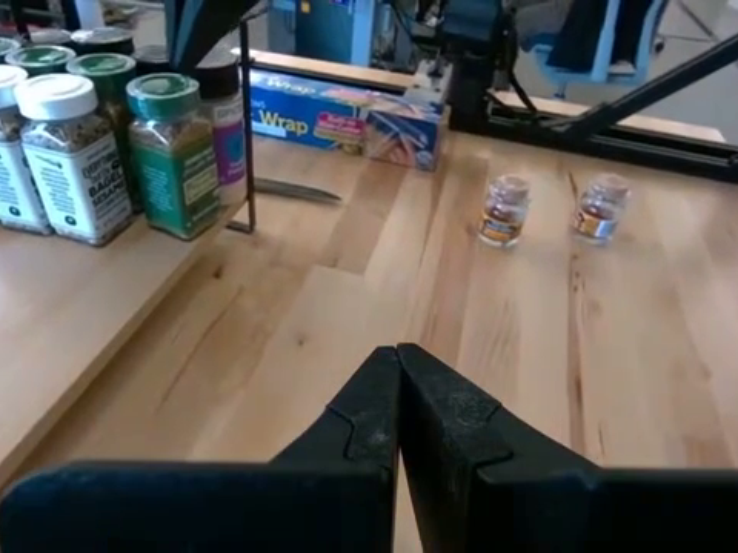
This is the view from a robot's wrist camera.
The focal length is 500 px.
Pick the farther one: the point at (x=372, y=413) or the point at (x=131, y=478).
the point at (x=372, y=413)
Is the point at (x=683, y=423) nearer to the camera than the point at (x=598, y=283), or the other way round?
the point at (x=683, y=423)
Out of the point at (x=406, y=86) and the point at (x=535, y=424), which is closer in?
the point at (x=535, y=424)
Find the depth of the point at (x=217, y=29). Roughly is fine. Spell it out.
three hundred one millimetres
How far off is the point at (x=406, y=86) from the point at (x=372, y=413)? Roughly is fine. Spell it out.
seven hundred fourteen millimetres
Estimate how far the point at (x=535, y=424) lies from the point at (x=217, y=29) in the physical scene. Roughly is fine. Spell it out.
three hundred nineteen millimetres
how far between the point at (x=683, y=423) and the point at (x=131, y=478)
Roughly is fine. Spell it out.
three hundred eighty-seven millimetres
